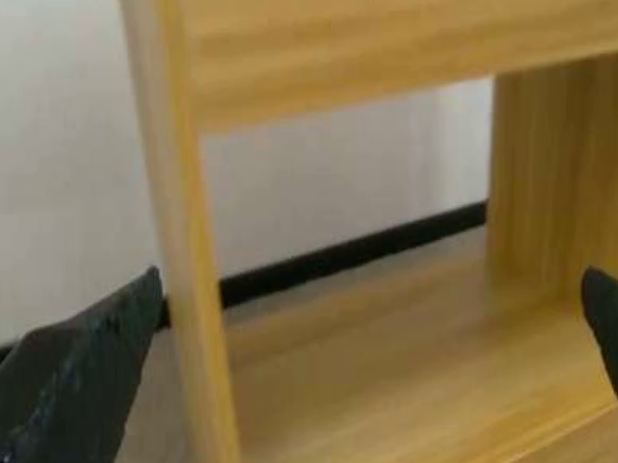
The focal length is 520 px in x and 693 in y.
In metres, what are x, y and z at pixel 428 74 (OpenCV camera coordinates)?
(0.085, -0.083, 0.369)

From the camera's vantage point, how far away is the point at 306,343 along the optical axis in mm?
718

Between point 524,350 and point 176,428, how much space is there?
0.506m

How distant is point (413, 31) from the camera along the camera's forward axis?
35.7 cm

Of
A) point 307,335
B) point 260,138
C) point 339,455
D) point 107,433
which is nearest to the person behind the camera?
point 107,433

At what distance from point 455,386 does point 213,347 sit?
14.22 inches

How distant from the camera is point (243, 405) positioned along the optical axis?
2.034 feet

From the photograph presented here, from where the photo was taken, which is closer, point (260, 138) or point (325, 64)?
point (325, 64)

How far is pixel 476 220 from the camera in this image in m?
1.152

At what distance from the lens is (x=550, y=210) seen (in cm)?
74.4

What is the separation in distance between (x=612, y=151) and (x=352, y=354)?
15.08 inches

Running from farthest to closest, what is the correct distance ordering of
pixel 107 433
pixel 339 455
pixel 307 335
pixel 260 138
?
pixel 260 138 → pixel 307 335 → pixel 339 455 → pixel 107 433

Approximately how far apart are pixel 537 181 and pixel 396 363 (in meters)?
0.312

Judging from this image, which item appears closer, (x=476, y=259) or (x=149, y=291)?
(x=149, y=291)

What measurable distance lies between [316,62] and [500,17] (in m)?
0.146

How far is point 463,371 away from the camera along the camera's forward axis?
2.067ft

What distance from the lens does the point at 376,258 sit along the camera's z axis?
107.2 centimetres

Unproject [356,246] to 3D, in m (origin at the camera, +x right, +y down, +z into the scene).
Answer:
(0.097, 0.024, 1.052)

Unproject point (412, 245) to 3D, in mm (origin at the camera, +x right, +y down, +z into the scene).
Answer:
(222, 24, 1098)

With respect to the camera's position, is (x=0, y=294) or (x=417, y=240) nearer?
(x=0, y=294)

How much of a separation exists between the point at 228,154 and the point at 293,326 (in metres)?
0.293

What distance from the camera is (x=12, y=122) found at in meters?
0.821

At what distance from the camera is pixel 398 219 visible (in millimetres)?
1091
